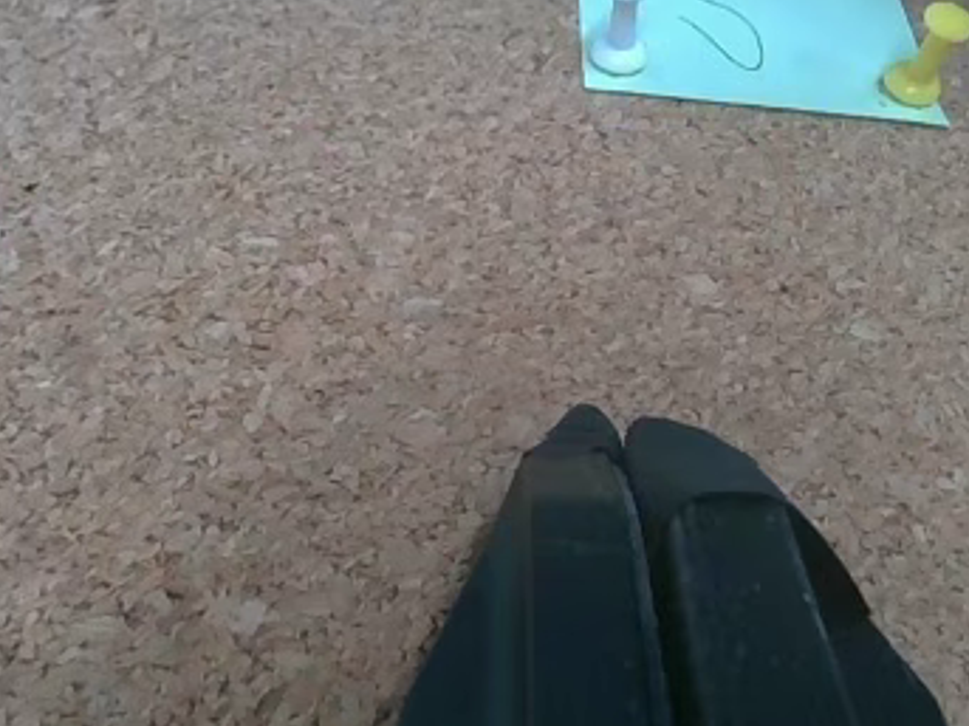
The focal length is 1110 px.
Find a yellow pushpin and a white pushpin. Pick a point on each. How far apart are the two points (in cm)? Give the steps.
Yellow pushpin: pixel (913, 80), depth ≈ 15.2 cm
White pushpin: pixel (620, 52), depth ≈ 14.8 cm
Difference in the image plane ≈ 4.1 cm
Depth difference = 15.2 − 14.8 = 0.4 cm
Total distance = √(difference in the image plane² + depth difference²) = √(4.1² + 0.4²) = 4.1 cm
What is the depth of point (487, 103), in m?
0.142
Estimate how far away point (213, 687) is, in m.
0.090
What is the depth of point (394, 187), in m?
0.130
